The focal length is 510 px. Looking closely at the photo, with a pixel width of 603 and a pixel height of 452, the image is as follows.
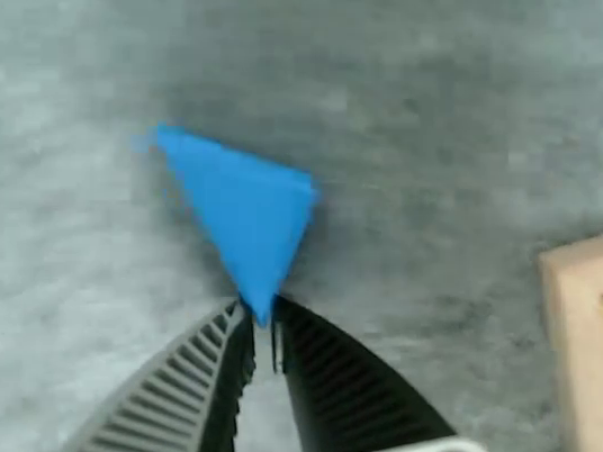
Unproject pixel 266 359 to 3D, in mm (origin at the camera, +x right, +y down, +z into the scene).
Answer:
(-10, 37, 143)

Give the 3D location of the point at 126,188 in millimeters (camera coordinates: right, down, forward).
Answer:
(-44, -9, 128)

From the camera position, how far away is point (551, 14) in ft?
0.38

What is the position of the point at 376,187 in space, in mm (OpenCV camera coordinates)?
(19, -10, 130)

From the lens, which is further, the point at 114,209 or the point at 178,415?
the point at 114,209

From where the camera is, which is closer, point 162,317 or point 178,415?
point 178,415

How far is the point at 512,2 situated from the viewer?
0.12m

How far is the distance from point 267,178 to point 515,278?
2.97 inches

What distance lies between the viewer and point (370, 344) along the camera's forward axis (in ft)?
0.48

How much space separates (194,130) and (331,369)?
64 millimetres

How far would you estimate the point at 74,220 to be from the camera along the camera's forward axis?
0.13 meters

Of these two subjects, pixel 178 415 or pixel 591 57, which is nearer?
pixel 178 415

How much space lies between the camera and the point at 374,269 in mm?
139

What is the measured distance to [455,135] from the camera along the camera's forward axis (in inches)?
4.96

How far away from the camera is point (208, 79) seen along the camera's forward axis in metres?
0.12

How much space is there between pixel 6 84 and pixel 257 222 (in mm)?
65

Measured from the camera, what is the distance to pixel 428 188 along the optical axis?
13.1cm

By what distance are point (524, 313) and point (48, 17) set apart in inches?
5.54

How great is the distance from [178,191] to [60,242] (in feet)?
0.11

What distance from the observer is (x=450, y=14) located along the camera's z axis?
116mm
